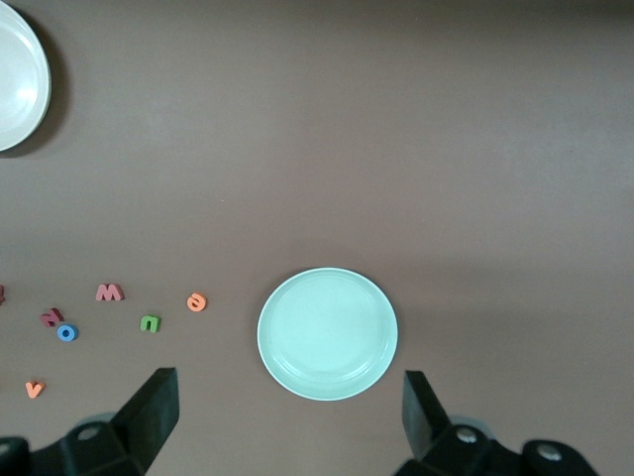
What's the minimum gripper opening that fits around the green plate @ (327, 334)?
about 7.9 in
